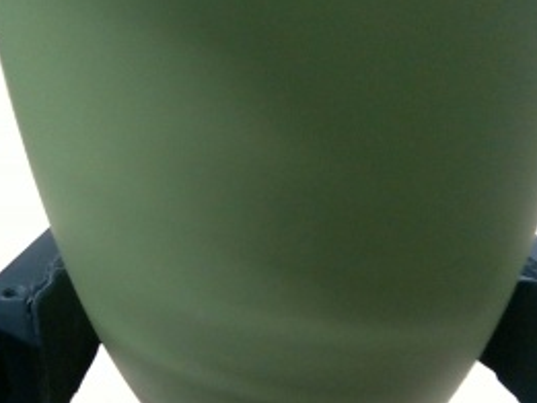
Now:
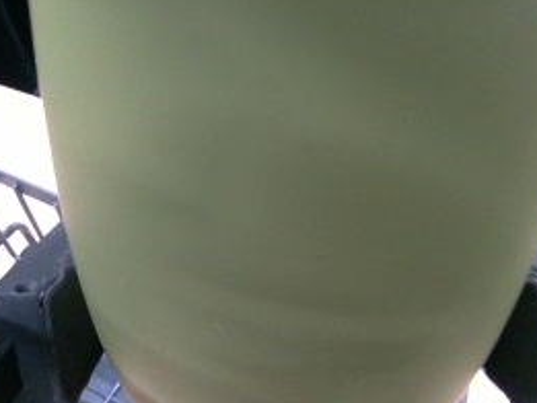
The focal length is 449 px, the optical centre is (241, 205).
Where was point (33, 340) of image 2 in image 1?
on the gripper
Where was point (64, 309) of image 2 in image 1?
on the gripper
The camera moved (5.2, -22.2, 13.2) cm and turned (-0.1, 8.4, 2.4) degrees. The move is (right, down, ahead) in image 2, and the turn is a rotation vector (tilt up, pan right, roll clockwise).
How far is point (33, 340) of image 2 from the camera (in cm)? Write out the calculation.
Match in image 1: it moves with the camera, so can't triangulate
Estimated depth ≈ 6.8 cm
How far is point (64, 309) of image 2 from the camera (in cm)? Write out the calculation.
Match in image 1: it moves with the camera, so can't triangulate
Estimated depth ≈ 7.2 cm
